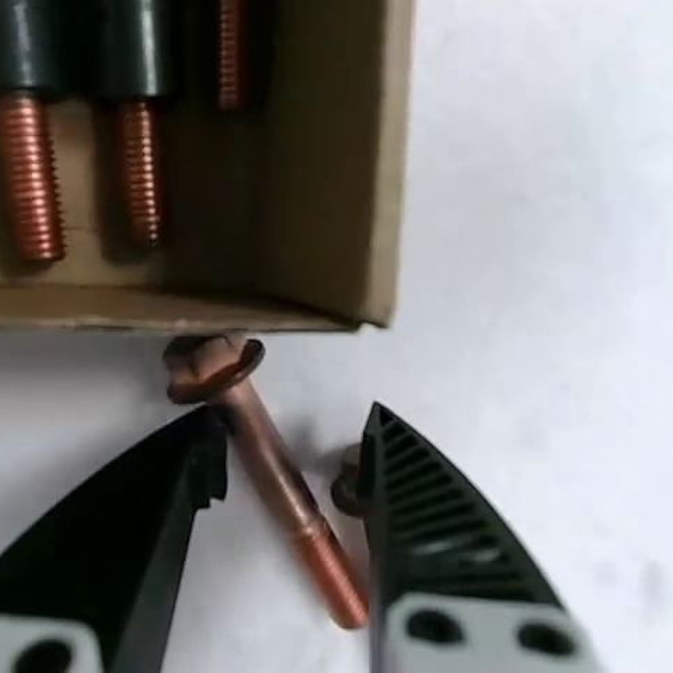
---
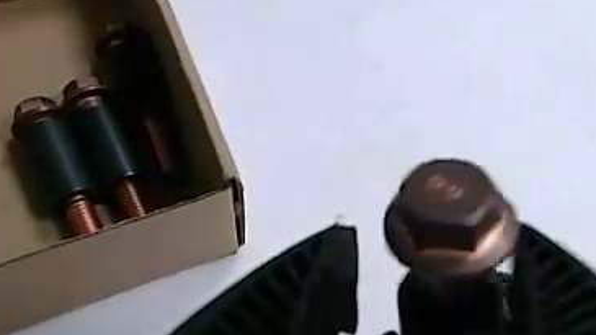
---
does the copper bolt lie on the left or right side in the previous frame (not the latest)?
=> Left
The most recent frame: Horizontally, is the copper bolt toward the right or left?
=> Right
